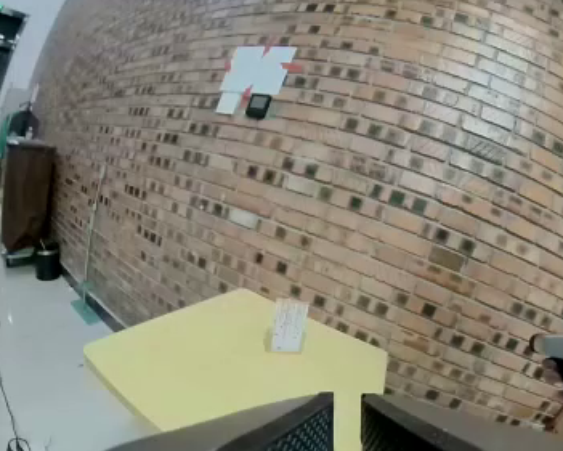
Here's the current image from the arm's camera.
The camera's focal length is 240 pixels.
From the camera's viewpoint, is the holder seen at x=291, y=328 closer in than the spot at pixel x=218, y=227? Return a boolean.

True

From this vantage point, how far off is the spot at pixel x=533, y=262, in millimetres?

The depth of the spot at pixel x=533, y=262 is 489 mm.

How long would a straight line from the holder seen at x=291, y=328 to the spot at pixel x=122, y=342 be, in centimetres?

A straight line from the holder seen at x=291, y=328 to the spot at pixel x=122, y=342 would be 40.0 cm long.

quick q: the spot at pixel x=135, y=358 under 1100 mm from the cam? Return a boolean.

True

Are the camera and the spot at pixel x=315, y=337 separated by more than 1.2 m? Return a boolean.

False

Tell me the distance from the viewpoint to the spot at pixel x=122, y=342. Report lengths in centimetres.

The range from the camera to the spot at pixel x=122, y=342 is 47.0 cm.

